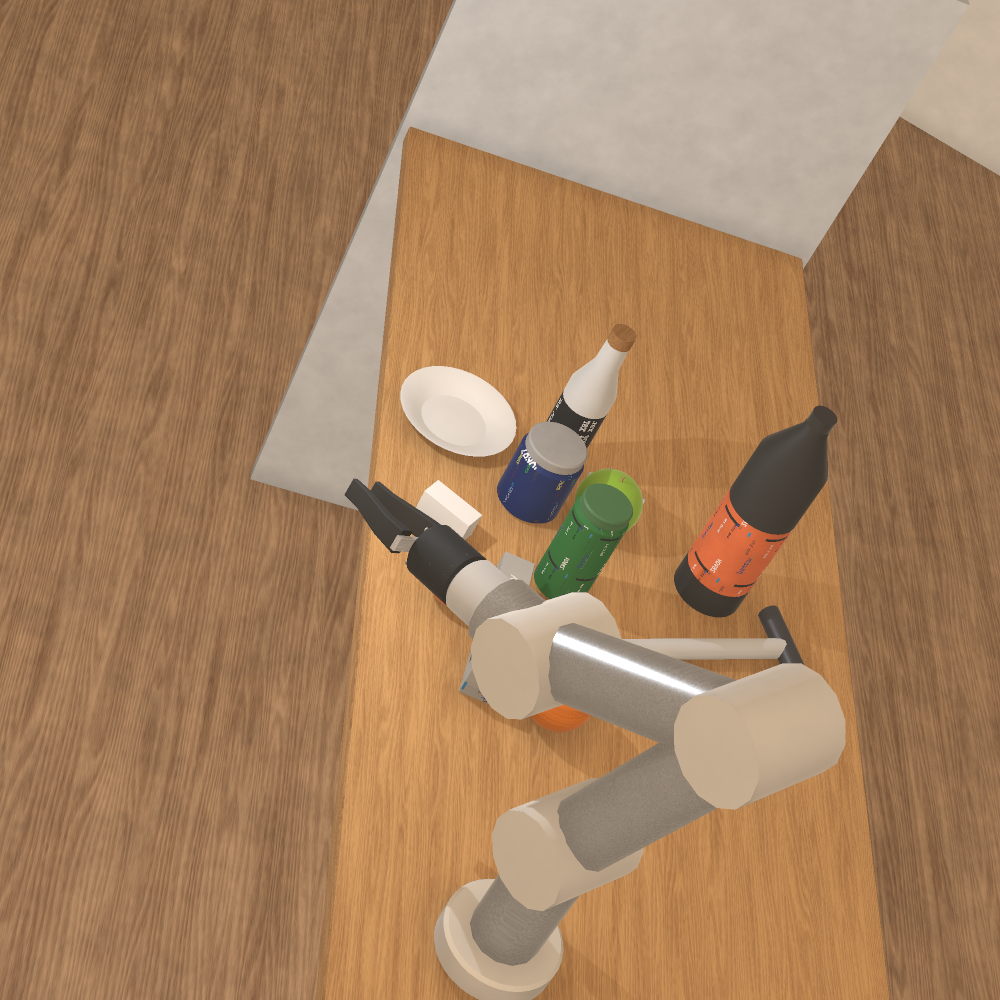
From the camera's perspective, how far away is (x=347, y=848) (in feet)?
6.972

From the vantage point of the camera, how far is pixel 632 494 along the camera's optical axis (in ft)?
8.326

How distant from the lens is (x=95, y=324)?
11.878ft

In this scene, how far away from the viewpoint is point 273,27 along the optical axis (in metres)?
4.417

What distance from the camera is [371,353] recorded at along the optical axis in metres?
3.309

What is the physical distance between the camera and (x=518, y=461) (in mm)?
2504

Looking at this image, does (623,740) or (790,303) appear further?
(790,303)

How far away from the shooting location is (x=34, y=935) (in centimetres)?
279.8

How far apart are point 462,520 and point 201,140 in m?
1.846

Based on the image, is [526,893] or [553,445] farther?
[553,445]

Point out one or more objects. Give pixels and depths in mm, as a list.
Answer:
- jar (584, 541): 2394 mm
- plate (458, 411): 2628 mm

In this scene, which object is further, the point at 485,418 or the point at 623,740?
the point at 485,418

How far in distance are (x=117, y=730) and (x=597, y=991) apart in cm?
116.1

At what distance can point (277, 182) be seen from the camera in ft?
13.357

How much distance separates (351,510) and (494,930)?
158.4 centimetres

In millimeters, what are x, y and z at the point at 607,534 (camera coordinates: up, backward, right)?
(-39, -2384, 121)

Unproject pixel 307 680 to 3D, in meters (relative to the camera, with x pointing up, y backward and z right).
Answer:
(-0.278, -3.266, -0.297)

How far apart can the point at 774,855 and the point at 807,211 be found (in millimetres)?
1123
